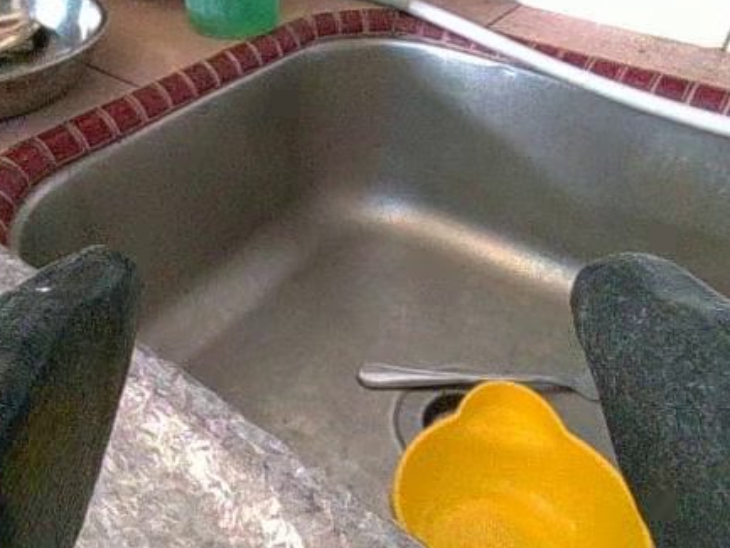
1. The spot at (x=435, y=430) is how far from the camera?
around 12.8 inches
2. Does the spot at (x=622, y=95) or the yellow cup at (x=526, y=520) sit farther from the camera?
the spot at (x=622, y=95)
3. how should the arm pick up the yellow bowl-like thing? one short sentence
Pinch it gently by the rim and lift it straight up, clear of the utensil beside it.
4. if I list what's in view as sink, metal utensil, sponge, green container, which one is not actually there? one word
sponge
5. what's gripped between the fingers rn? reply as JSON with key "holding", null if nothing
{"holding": null}
